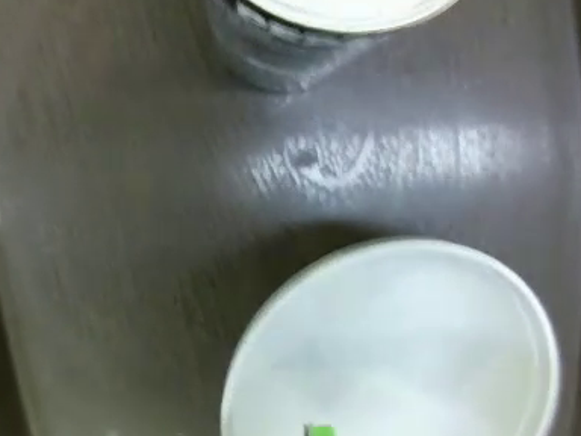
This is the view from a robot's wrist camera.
> what is distance of the surface at (x=208, y=311) to the camera
Use cm. Leave out the unit.
21.6
> What's the depth of the surface at (x=61, y=379) in this frame in cm? Leave out the unit.
20.7
> What's the camera's distance to the surface at (x=120, y=291) in cm? Leave out the unit.
20.6
> Estimate depth: the surface at (x=186, y=264). Use cm. Leave out the unit.
21.0
> Please compute the straight-line distance between the surface at (x=186, y=264) and the surface at (x=120, y=291). Use cm. Leave out the unit.
2.9
> What depth does the camera see the surface at (x=14, y=155) at in cm? Leave out the unit.
18.9
